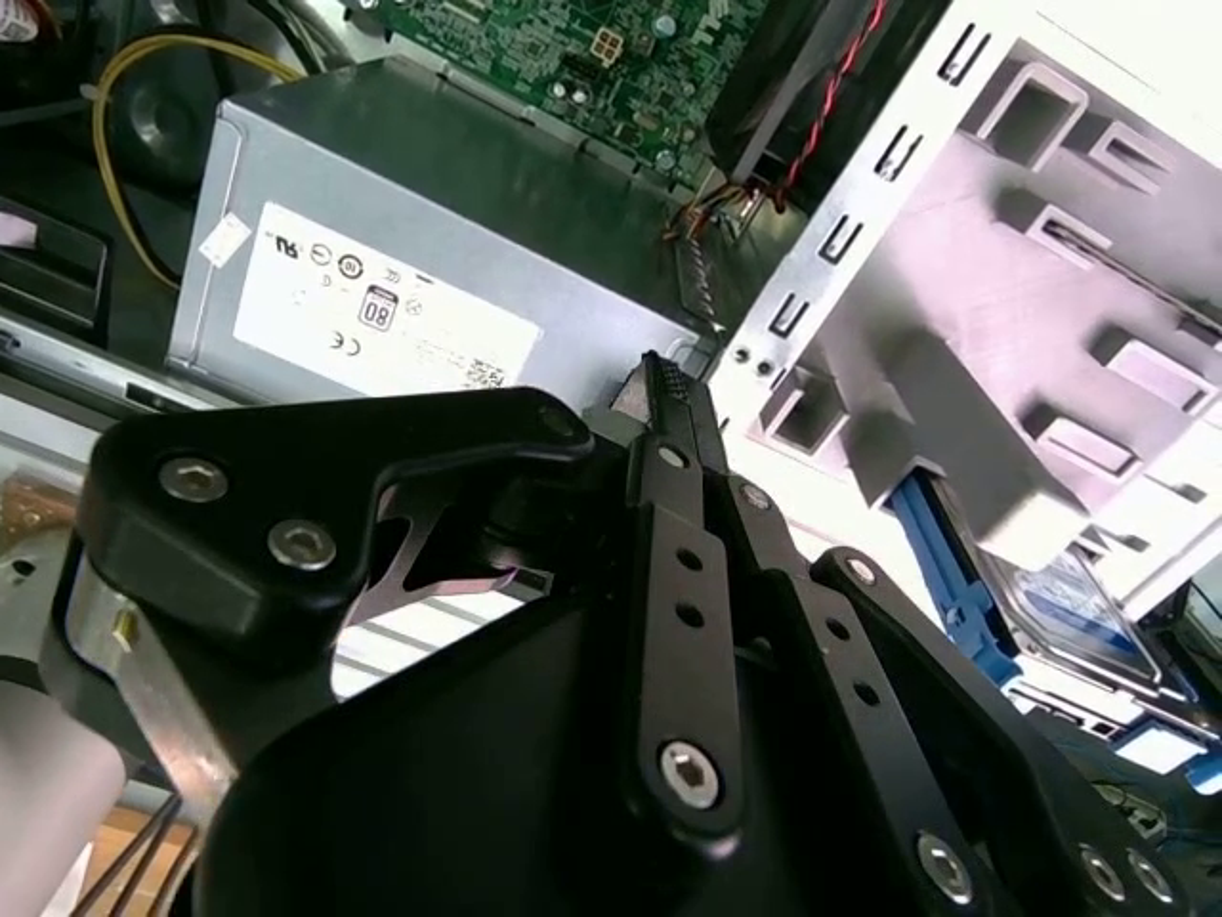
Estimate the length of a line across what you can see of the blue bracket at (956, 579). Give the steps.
Physical span ≈ 1.9 cm
Edge pixels: (930, 592), (974, 572)
Span in pixels = sqrt((974 - 930)^2 + (592 - 572)^2) = 48 px
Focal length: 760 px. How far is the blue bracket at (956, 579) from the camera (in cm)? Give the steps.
Distance = focal length * physical span / span in pixels = 760 * 1.9 / 48 = 30.1 cm
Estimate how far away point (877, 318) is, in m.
0.362
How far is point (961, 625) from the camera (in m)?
0.291
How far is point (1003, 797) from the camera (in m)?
0.084
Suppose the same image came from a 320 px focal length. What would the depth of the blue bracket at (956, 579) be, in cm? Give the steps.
Distance = focal length * physical span / span in pixels = 320 * 1.9 / 48 = 12.7 cm
